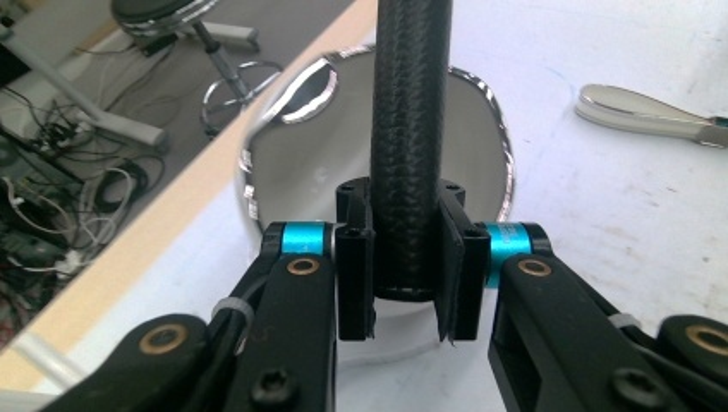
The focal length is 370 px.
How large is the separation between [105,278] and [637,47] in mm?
461

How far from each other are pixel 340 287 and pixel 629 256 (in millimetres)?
199

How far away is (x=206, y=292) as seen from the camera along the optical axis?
0.856 ft

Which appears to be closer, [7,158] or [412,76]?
[412,76]

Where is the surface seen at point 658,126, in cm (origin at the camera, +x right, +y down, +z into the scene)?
(18.8, -5.1, 23.6)

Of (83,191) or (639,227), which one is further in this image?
(83,191)

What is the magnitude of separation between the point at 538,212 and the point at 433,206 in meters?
0.166

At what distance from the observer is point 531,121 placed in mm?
272

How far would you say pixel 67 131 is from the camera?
1.497 m

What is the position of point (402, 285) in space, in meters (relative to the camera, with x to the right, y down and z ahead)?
(0.010, 0.021, 0.097)

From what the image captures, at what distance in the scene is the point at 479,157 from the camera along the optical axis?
193 mm

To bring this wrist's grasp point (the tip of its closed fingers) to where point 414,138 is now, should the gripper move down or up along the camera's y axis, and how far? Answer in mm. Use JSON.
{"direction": "up", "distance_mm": 24}

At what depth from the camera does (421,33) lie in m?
0.091

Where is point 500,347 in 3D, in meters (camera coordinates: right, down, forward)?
(0.029, 0.030, 0.078)

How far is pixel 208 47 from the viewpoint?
1.018m

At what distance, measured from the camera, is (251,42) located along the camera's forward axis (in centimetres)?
151.3

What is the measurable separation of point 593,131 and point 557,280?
23.2 cm

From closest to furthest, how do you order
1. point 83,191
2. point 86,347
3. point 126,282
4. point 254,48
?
point 86,347
point 126,282
point 83,191
point 254,48

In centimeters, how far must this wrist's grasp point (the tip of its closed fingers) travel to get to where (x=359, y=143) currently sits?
13.5

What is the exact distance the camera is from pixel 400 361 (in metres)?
0.209

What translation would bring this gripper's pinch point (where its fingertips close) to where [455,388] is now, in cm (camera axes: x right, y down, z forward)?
(3.9, 8.9, 8.2)

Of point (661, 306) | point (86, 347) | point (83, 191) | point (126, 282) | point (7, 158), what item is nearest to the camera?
point (661, 306)

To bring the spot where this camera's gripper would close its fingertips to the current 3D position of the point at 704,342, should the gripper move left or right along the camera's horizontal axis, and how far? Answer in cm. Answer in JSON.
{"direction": "right", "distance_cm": 4.3}

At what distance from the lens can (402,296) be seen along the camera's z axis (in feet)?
0.321

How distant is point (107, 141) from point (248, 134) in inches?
63.72

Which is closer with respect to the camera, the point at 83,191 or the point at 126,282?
the point at 126,282

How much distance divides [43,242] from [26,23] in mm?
708
